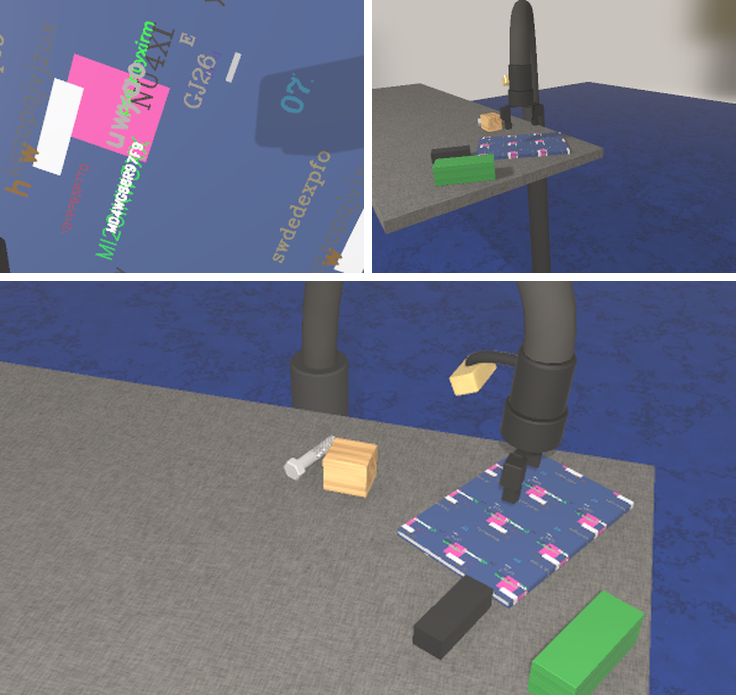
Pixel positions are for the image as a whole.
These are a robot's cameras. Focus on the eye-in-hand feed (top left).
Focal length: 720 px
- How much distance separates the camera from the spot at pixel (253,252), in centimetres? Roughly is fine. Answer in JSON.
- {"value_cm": 18}
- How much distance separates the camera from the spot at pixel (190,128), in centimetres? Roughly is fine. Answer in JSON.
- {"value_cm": 17}
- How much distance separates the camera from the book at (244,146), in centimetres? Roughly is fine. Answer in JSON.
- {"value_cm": 17}
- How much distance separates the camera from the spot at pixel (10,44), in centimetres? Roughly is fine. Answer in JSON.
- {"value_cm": 17}
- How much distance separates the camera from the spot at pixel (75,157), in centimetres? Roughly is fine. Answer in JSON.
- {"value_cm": 18}
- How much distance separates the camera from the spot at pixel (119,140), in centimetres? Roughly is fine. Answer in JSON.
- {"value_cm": 17}
